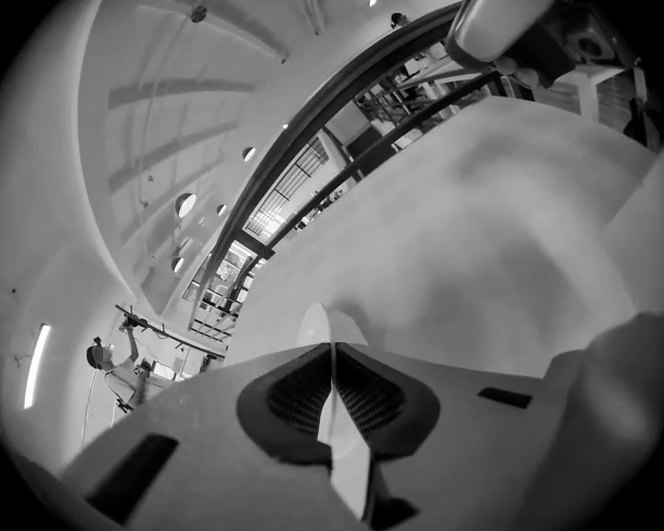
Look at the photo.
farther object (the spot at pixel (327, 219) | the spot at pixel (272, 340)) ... the spot at pixel (327, 219)
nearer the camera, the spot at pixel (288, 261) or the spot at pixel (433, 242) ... the spot at pixel (433, 242)
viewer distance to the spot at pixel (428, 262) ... 16 cm
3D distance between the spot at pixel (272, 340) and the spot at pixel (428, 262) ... 30 cm
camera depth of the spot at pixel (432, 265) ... 15 cm
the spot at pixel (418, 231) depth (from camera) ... 19 cm
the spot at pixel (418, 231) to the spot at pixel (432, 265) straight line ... 5 cm
